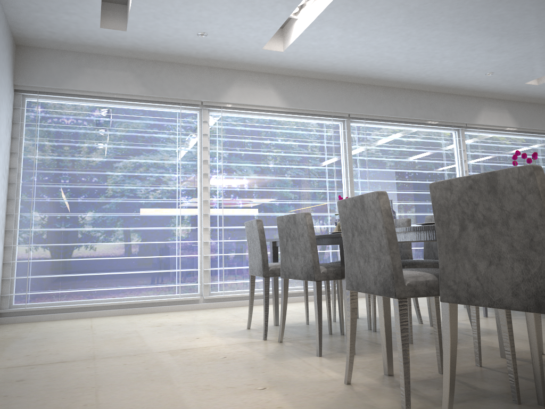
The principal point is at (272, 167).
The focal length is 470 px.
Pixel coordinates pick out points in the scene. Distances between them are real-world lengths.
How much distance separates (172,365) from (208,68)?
3371mm

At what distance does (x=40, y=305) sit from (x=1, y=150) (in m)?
1.42

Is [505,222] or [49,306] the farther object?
[49,306]

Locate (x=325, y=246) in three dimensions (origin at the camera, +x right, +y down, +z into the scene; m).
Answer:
(0.60, 0.90, 5.35)

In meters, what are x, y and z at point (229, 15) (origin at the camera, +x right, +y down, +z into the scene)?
(-0.36, -1.27, 3.96)

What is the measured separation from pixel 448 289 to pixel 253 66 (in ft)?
13.0

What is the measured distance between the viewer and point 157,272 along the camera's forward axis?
4649 millimetres

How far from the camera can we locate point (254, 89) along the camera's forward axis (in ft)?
17.0

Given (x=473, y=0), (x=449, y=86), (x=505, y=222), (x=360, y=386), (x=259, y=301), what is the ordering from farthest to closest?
(x=449, y=86), (x=259, y=301), (x=473, y=0), (x=360, y=386), (x=505, y=222)

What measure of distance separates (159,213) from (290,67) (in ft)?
6.84

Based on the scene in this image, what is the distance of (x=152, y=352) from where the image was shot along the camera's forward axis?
106 inches

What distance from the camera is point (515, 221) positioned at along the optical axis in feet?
4.13

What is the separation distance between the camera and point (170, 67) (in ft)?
16.0

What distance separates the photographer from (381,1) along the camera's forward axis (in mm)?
3793

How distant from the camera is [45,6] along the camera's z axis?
373 centimetres

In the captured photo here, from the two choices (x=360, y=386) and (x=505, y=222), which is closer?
(x=505, y=222)

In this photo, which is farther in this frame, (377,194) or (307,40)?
(307,40)

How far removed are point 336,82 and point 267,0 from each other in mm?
2037

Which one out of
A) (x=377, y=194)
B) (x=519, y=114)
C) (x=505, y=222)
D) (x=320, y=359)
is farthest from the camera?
(x=519, y=114)

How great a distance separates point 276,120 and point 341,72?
0.91m

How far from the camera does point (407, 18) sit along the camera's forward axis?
4.10 metres

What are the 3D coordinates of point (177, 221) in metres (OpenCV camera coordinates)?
(-0.97, 0.55, 4.80)

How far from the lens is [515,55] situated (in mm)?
4971
